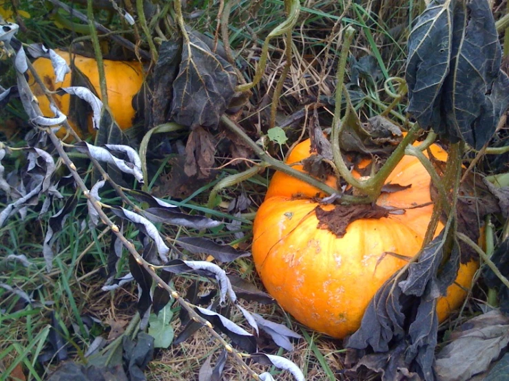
**Question:** Say the depth of the dark green leaf @ (x=202, y=85). (in feet)
**Answer:** 4 ft

**Question:** For this image, determine the depth of the point at (x=164, y=99). (in feet)
**Answer:** 4 ft

**Question:** Pick the nearer of the point at (x=119, y=89) and the large orange pumpkin @ (x=346, y=260).
**Answer:** the large orange pumpkin @ (x=346, y=260)

**Question:** If I'm looking through this camera, how far away is the point at (x=417, y=173) (feet)?
**Answer:** 4 ft

**Question:** how far away is the point at (x=176, y=192) from the camera in this shot
(in feet)
**Answer:** 4 ft

**Question:** distance the dark green leaf @ (x=202, y=85) and the large orange pumpkin @ (x=346, y=260)
(in feet)
**Answer:** 1 ft

